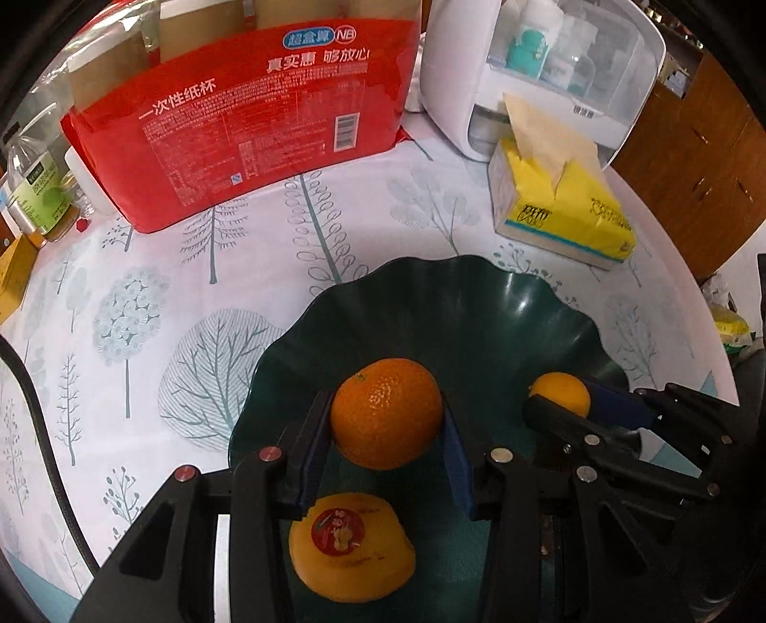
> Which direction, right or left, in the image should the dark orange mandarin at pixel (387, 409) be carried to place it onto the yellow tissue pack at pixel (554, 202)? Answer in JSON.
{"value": "right"}
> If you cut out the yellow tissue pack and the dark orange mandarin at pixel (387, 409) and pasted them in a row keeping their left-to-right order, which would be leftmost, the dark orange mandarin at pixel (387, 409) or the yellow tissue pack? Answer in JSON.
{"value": "the dark orange mandarin"}
